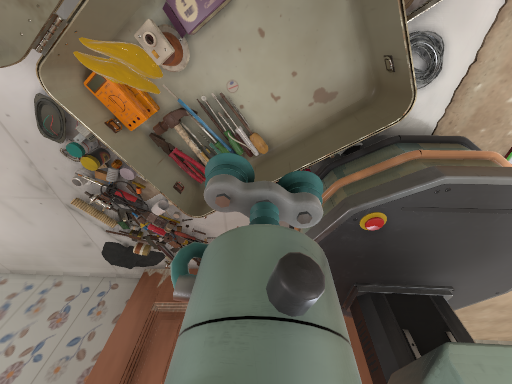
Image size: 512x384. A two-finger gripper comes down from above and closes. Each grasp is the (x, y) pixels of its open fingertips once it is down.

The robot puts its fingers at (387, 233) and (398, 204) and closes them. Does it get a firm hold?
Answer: No

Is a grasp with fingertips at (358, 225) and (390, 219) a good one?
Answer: Yes

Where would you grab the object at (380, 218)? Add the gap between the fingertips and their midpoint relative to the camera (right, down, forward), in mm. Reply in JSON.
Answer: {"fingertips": [[371, 210], [372, 232]], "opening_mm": 63, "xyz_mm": [219, 57, 374]}

